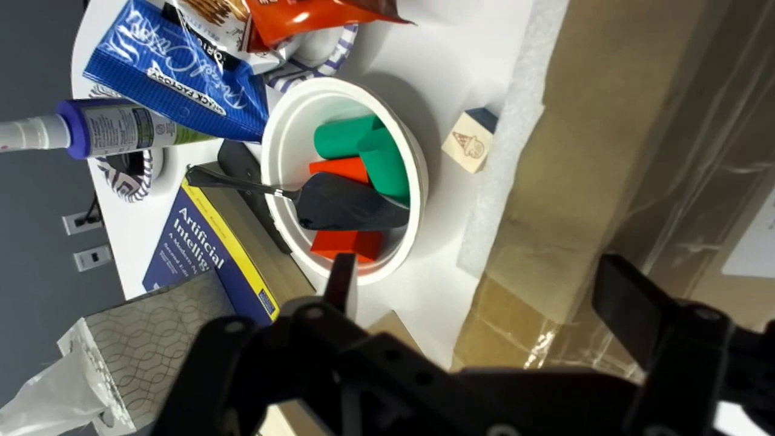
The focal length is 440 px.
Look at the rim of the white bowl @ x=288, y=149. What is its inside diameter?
0.143 m
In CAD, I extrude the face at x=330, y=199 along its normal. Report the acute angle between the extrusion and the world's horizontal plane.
61°
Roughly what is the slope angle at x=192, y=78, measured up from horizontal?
53°
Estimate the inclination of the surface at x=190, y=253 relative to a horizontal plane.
1°
